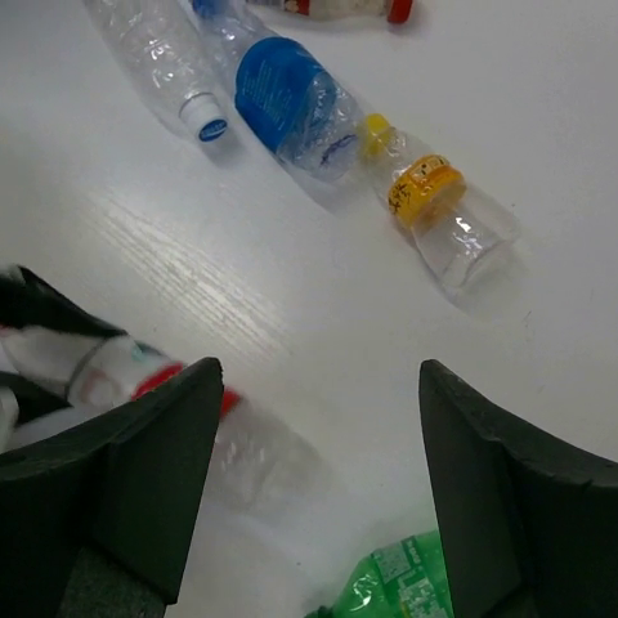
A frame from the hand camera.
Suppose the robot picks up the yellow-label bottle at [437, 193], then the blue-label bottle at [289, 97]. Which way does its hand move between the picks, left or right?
Left
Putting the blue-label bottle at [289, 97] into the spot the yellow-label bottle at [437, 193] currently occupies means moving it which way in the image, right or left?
Right
